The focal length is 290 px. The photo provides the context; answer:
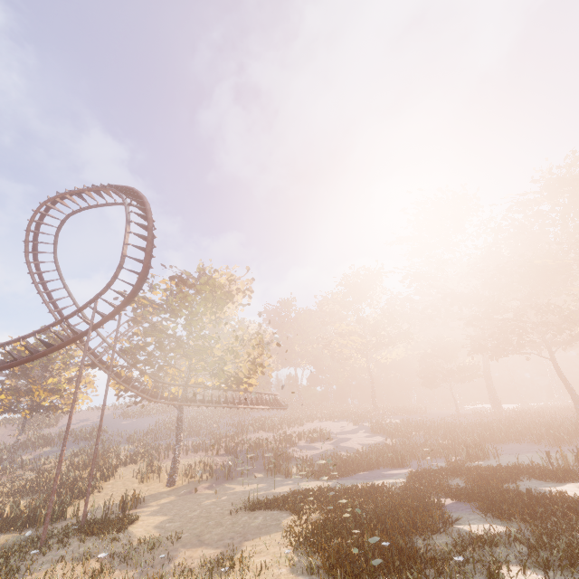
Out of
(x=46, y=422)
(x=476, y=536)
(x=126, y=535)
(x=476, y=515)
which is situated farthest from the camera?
(x=46, y=422)

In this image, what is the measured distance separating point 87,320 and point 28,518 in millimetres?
12102

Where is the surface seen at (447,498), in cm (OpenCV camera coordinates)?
(734, 969, 1345)

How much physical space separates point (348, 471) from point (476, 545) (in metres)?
17.1

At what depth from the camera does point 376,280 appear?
5553cm

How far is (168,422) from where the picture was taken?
4869cm

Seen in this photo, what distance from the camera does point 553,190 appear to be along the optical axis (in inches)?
1663

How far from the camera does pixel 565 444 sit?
25.7 meters

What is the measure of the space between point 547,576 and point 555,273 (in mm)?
42067

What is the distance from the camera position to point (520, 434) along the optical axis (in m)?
31.0

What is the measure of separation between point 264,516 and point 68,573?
7.54 metres

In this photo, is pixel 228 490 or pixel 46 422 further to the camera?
pixel 46 422

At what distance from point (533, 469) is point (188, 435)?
42787mm

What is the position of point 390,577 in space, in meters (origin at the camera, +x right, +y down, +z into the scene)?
(2.18, 6.24, 6.27)

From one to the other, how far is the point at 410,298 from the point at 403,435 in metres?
26.2

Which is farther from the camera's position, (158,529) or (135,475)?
(135,475)

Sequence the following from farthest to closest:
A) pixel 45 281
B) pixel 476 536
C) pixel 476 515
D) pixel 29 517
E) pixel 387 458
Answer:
pixel 387 458 > pixel 45 281 > pixel 29 517 > pixel 476 515 > pixel 476 536

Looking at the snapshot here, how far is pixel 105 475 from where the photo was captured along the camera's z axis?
2681cm

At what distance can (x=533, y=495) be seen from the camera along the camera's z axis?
11578 millimetres

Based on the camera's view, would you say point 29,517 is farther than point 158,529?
Yes

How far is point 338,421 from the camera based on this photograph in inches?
1897

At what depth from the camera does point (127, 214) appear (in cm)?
1953

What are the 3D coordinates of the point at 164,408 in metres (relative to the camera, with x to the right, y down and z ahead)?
(-29.81, 28.30, 68.88)
